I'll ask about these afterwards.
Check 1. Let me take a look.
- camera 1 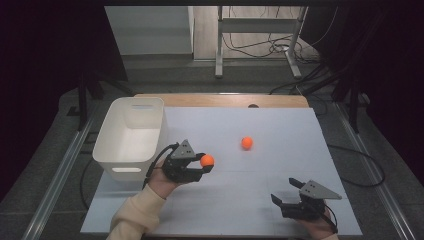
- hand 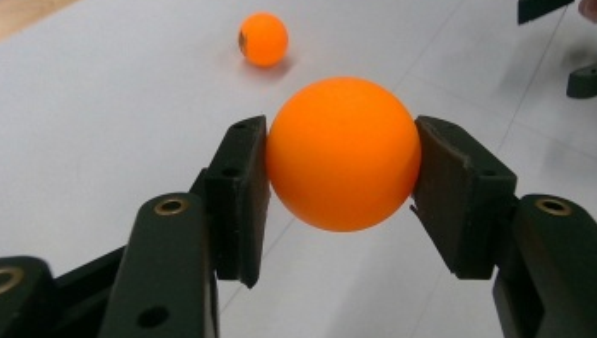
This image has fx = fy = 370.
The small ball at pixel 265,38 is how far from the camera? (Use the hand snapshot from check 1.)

I'd estimate 285 mm.

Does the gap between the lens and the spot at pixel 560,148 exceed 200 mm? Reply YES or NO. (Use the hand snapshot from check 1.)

YES.

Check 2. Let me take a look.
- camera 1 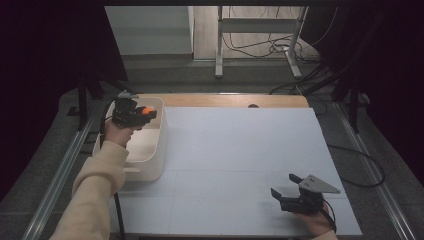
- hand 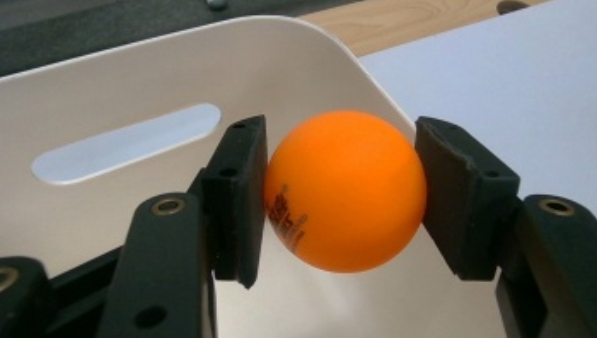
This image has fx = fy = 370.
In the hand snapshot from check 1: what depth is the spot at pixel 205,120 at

That's 277 mm.

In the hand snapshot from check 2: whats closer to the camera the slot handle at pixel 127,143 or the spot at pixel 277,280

It looks like the spot at pixel 277,280 is nearer.

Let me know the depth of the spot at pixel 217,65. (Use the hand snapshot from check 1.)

Depth: 312 mm.

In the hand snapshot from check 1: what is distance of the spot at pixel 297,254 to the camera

It's about 218 mm away.

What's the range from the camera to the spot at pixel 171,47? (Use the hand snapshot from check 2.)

I'd estimate 148 mm.

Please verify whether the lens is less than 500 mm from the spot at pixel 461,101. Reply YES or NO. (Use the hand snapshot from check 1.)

YES.

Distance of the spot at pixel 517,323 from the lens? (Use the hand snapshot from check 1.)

Around 69 mm.

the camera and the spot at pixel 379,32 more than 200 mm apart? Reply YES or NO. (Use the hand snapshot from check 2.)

YES.

